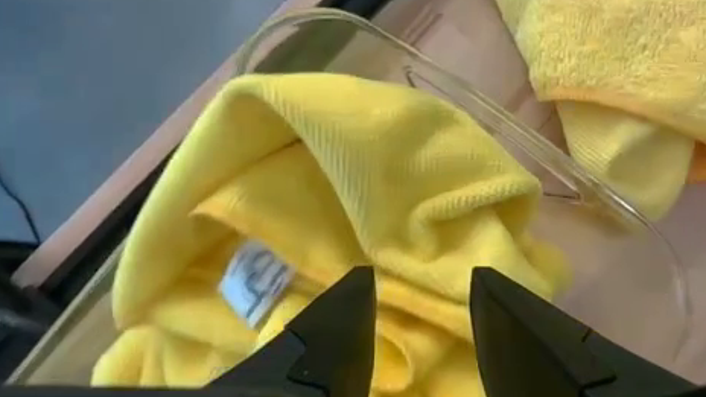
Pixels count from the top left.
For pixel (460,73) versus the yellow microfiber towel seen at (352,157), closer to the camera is the yellow microfiber towel seen at (352,157).
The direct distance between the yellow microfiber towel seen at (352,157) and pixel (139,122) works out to 126.1 centimetres.
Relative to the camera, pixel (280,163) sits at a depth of 18.0 centimetres.
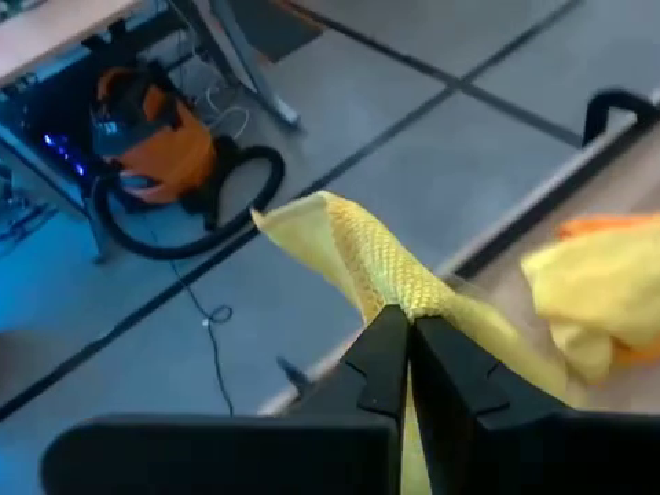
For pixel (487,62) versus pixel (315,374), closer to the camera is pixel (315,374).
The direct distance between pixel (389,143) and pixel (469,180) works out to 49.6 centimetres.
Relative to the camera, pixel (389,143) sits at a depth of 218.1 centimetres.
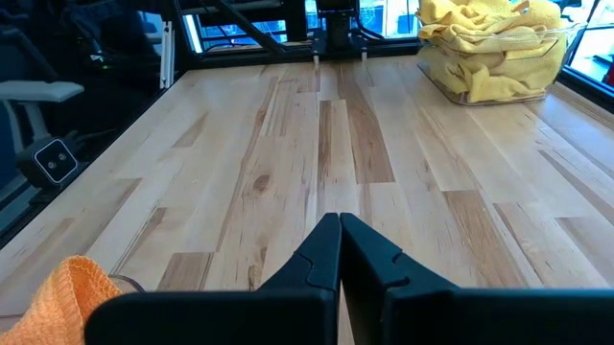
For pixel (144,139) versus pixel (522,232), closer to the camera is pixel (522,232).
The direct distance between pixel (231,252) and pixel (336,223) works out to 21.5 centimetres.
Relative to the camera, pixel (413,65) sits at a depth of 64.7 centimetres.
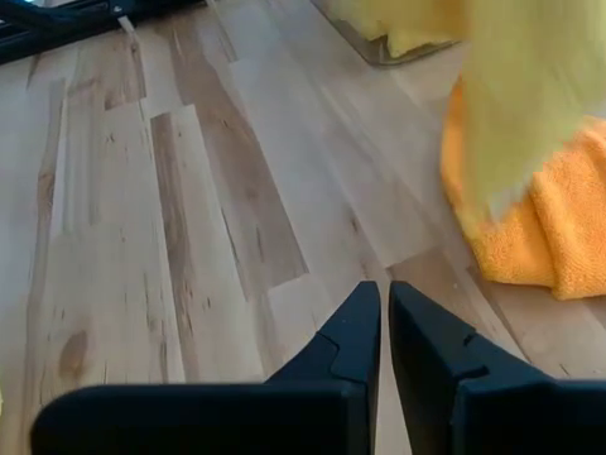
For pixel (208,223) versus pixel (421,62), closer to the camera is pixel (208,223).
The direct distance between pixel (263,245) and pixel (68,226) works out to 16.5 centimetres.
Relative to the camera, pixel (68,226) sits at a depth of 34.0 centimetres.
